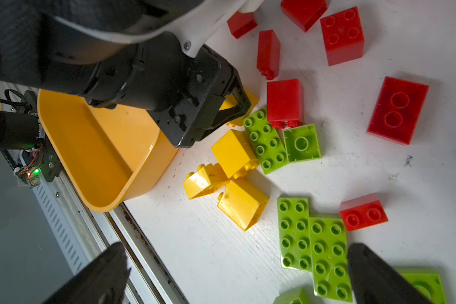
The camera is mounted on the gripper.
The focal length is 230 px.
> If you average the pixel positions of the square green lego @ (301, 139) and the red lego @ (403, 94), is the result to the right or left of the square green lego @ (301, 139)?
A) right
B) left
A) right
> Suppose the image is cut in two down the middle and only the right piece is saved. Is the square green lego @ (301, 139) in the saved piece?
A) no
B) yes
B) yes
